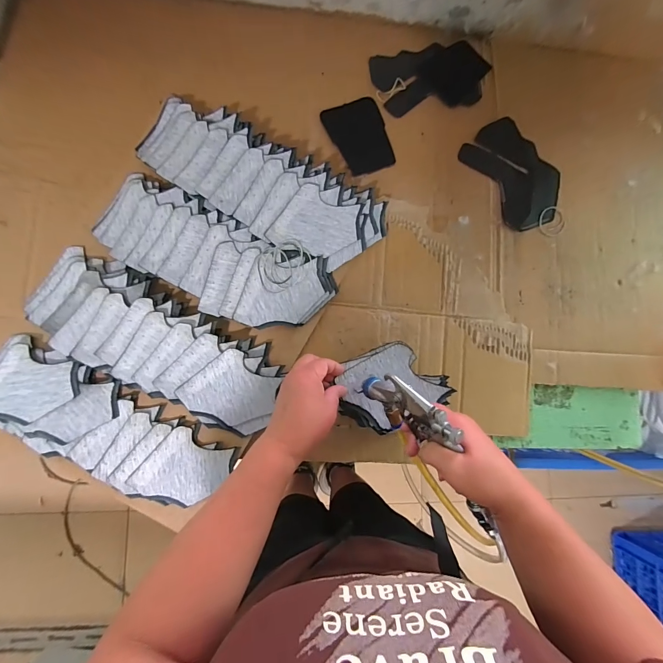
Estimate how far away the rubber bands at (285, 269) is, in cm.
49.4
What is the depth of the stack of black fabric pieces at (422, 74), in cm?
58.3
